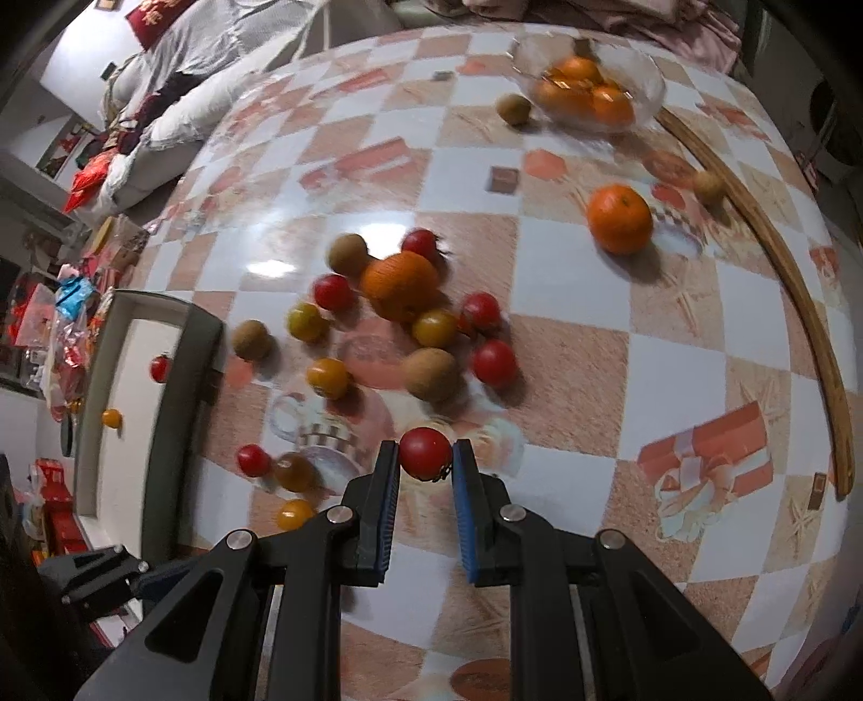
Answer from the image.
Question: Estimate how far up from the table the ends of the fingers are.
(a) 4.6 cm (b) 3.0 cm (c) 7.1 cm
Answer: (b) 3.0 cm

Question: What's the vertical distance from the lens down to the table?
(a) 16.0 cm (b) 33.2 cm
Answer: (a) 16.0 cm

